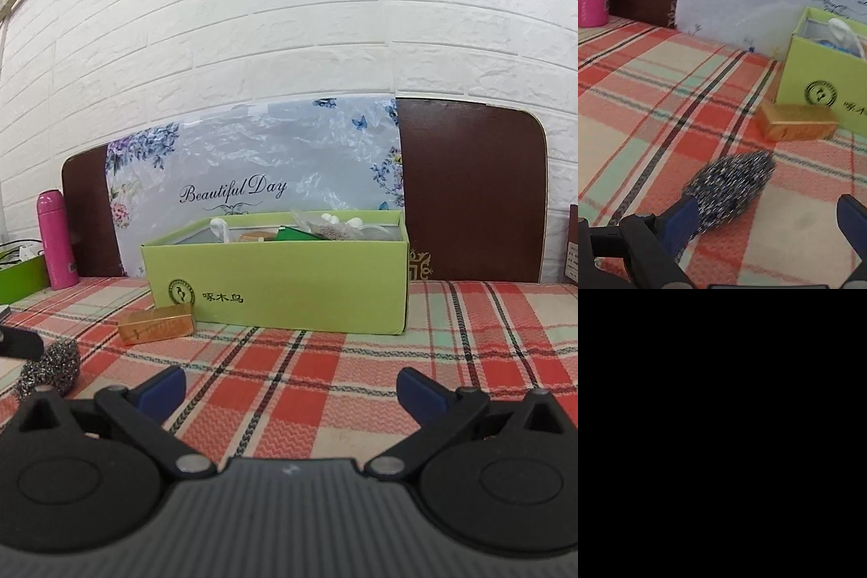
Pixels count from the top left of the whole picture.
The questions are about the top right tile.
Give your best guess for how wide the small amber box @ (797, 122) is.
The width across the small amber box @ (797, 122) works out to 1.5 in.
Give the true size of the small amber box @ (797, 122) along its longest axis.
The estimated length of the small amber box @ (797, 122) is 3.5 in.
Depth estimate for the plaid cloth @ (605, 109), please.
The scene depth at the plaid cloth @ (605, 109) is 11.0 in.
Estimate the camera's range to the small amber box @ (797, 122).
Measured from the camera, the small amber box @ (797, 122) is 11.9 in away.
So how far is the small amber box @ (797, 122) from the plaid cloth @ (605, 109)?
The real-world distance between the small amber box @ (797, 122) and the plaid cloth @ (605, 109) is approximately 7.6 in.
